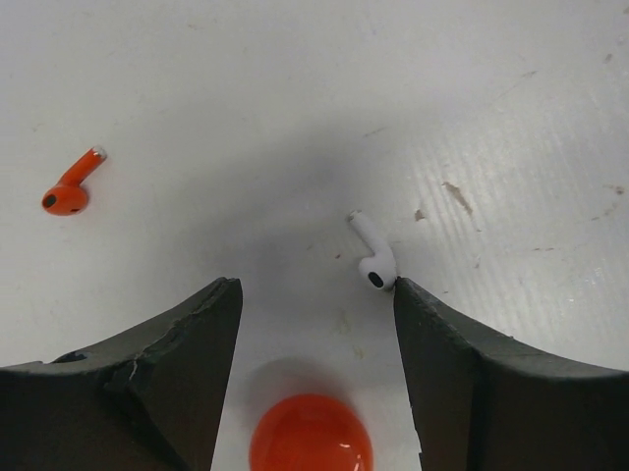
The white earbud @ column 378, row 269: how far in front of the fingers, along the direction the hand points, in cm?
Something like 0.7 centimeters.
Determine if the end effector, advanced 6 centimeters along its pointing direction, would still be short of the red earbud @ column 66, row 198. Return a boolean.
False
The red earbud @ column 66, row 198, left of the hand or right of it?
Looks like left.
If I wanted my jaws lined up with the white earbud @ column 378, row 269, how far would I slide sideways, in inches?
1.0 inches right.
